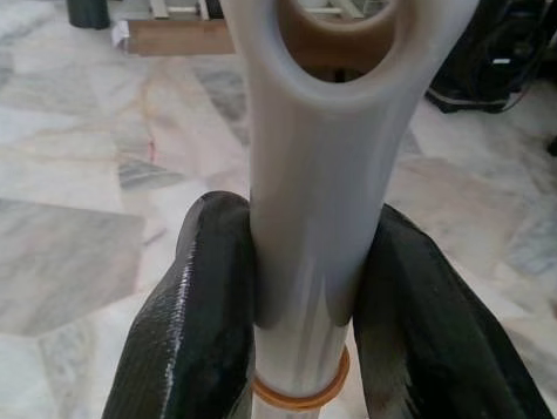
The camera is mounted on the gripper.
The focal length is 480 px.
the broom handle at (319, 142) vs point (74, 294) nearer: the broom handle at (319, 142)
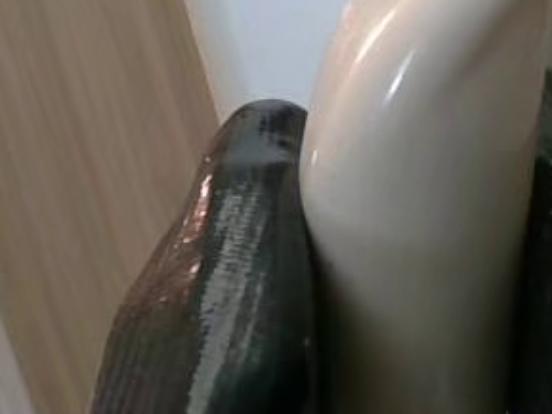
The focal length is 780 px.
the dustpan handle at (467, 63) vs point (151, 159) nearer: the dustpan handle at (467, 63)
